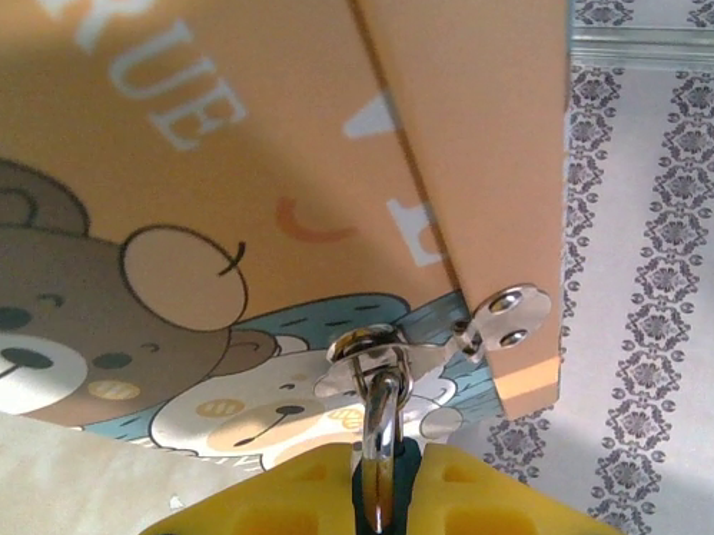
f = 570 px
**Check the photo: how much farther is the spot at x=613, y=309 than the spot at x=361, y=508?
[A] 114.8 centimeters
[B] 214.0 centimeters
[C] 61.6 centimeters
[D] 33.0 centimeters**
C

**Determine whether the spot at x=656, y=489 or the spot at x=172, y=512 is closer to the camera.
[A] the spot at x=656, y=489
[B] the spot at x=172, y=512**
B

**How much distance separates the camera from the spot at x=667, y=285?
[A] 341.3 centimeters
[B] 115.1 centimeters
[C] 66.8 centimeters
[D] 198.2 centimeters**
C

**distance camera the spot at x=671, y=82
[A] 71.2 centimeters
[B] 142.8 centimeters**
A

